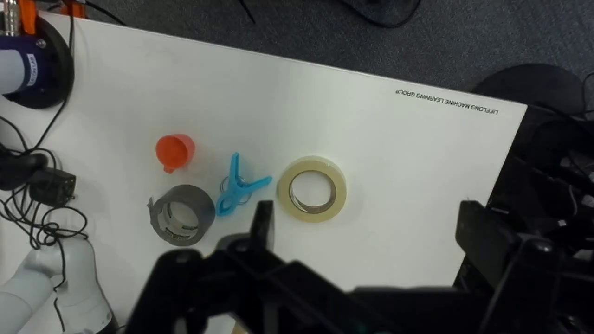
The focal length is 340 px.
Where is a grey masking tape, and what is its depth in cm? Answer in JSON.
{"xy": [182, 233], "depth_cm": 63.5}
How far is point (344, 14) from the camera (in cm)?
122.8
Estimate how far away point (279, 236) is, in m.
0.653
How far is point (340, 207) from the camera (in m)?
0.600
